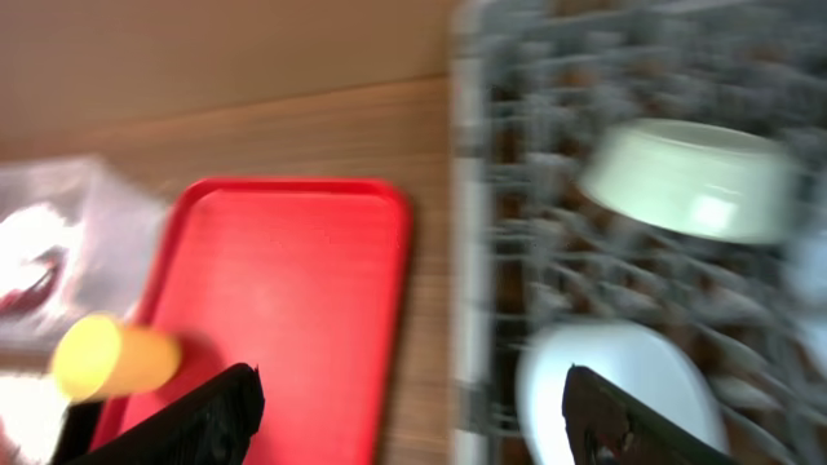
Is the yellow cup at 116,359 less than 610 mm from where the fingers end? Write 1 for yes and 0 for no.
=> 1
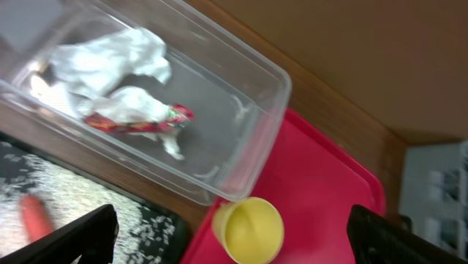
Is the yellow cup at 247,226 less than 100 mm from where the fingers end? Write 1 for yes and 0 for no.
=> 0
